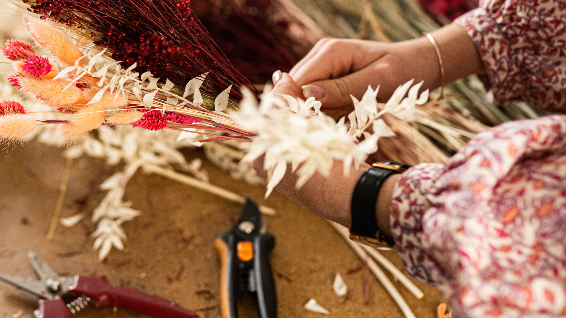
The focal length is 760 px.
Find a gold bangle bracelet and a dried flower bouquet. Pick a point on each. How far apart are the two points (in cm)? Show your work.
Gold bangle bracelet: pixel (440, 64), depth ~ 76.2 cm
Dried flower bouquet: pixel (148, 50), depth ~ 63.4 cm
Difference in the image plane ~ 28.4 cm
Depth difference = 76.2 - 63.4 = 12.8 cm
Total distance = sqrt(difference in the image plane**2 + depth difference**2) = sqrt(28.4**2 + 12.8**2) = 31.2 cm
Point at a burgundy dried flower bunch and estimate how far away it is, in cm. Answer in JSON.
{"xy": [123, 8], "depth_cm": 64.5}
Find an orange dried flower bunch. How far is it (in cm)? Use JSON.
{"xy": [85, 92], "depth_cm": 63.1}
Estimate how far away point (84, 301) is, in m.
0.750
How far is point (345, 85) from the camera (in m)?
0.712
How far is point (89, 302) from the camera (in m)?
0.756
